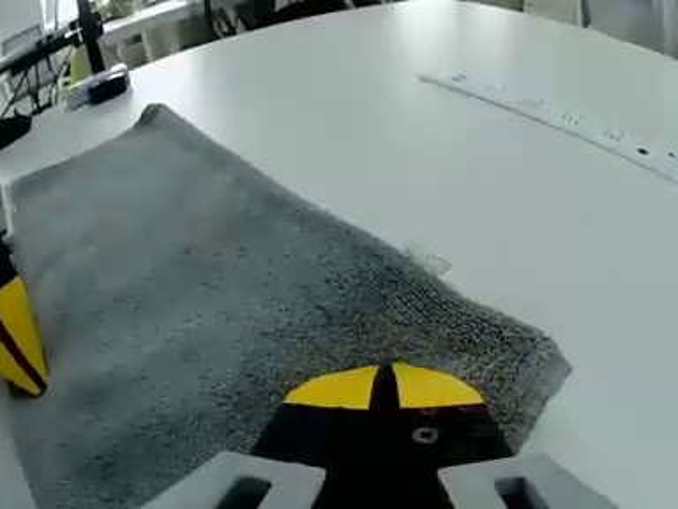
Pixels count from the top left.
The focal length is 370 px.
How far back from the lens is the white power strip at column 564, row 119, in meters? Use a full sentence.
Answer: In camera coordinates, the white power strip at column 564, row 119 has a depth of 0.262 meters.
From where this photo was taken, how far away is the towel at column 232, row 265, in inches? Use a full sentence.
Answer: In this image, the depth of the towel at column 232, row 265 is roughly 6.6 inches.
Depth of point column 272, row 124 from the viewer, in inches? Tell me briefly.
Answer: Point column 272, row 124 is at a depth of 11.4 inches.
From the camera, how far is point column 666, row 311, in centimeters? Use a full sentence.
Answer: Point column 666, row 311 lies at roughly 12.5 centimeters from the camera.
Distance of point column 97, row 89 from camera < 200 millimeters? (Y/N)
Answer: N
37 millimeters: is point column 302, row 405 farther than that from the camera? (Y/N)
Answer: Y
